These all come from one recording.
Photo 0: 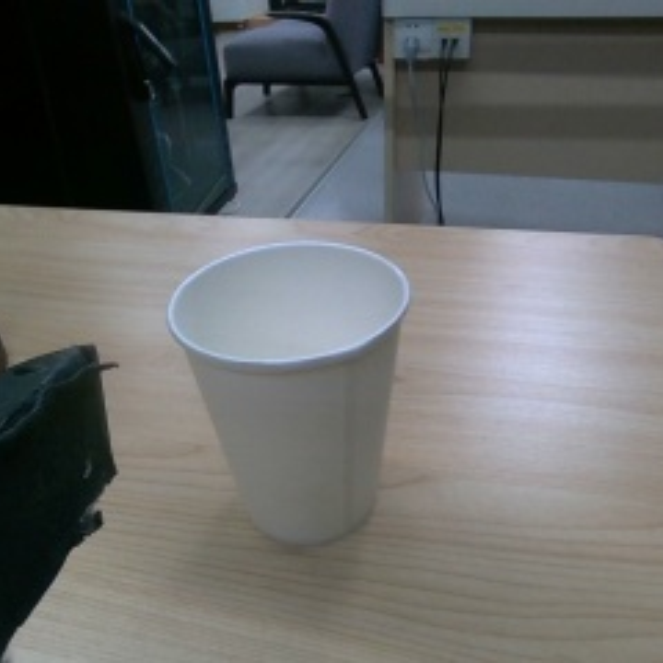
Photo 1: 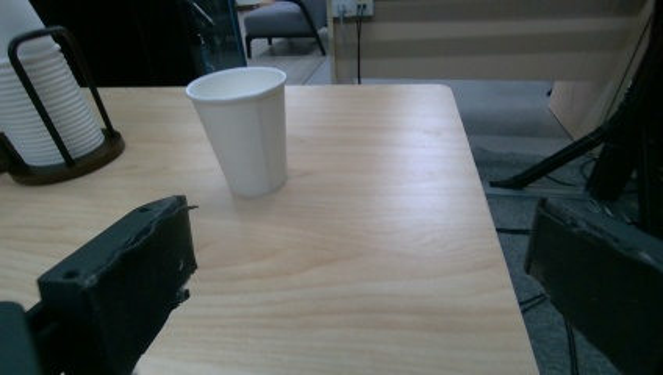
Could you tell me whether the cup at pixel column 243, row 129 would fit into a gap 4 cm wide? no
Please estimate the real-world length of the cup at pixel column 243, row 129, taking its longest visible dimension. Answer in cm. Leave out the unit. 10.8
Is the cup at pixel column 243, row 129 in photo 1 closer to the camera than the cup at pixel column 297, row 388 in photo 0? no
